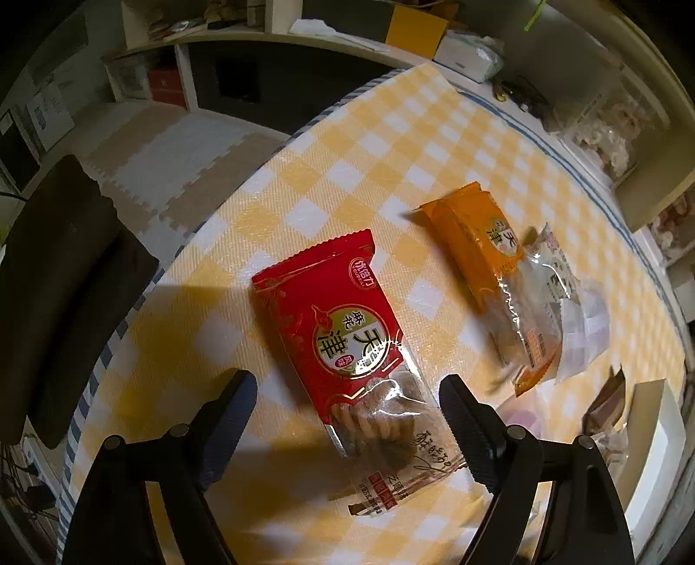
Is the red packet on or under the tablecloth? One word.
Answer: On
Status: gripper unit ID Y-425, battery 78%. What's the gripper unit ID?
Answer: The gripper unit ID is Y-425.
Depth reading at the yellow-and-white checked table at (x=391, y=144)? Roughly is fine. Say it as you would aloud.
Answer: Seventeen centimetres.
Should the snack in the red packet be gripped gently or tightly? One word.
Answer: Gently
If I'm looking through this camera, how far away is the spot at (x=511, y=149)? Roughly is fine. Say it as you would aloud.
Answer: Twenty-one centimetres.
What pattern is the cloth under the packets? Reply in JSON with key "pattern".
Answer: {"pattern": "checked"}
